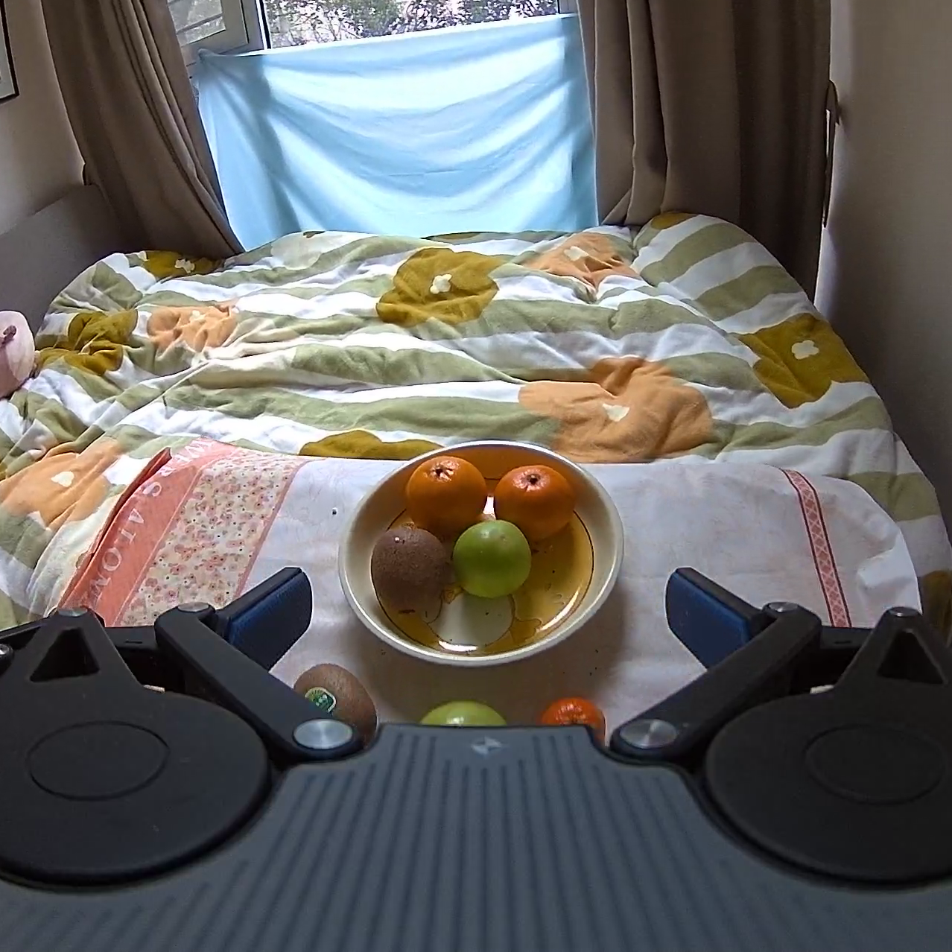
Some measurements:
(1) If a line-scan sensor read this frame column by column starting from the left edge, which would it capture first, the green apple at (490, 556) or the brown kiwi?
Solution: The brown kiwi.
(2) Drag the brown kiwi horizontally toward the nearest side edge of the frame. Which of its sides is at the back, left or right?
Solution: Right.
